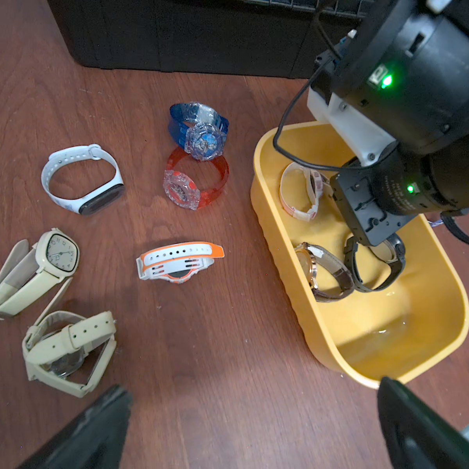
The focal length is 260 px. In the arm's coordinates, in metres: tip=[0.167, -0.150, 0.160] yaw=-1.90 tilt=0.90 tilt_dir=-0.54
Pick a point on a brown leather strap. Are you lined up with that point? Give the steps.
Brown leather strap: at (330, 265)
Spot straight below the gripper: (213, 368)
Error right in the image ~ 0.118 m
Error up in the image ~ 0.094 m
Image right, in the arm's axes = (cos(yaw), sin(yaw)) = (cos(-1.90), sin(-1.90)) = (-0.323, -0.946)
Image up, in the arm's axes = (-sin(yaw), cos(yaw)) = (0.946, -0.323)
Move = error right * image right + error up * image up = 0.118 * (-0.323, -0.946) + 0.094 * (0.946, -0.323) = (0.051, -0.142) m
New position = tip + move = (0.167, -0.150) + (0.051, -0.142) = (0.218, -0.292) m
Distance to move = sqrt(0.051**2 + (-0.142)**2) = 0.151 m
Lined up (within 0.02 m)? 0.151 >= 0.02, so no
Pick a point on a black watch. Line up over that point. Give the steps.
Black watch: at (392, 260)
Spot straight below the gripper: (213, 368)
Error right in the image ~ 0.188 m
Error up in the image ~ 0.101 m
Image right, in the arm's axes = (cos(yaw), sin(yaw)) = (cos(-1.90), sin(-1.90)) = (-0.323, -0.946)
Image up, in the arm's axes = (-sin(yaw), cos(yaw)) = (0.946, -0.323)
Move = error right * image right + error up * image up = 0.188 * (-0.323, -0.946) + 0.101 * (0.946, -0.323) = (0.035, -0.210) m
New position = tip + move = (0.167, -0.150) + (0.035, -0.210) = (0.202, -0.360) m
Distance to move = sqrt(0.035**2 + (-0.210)**2) = 0.213 m
Lined up to begin with (within 0.02 m)? 0.213 >= 0.02, so no
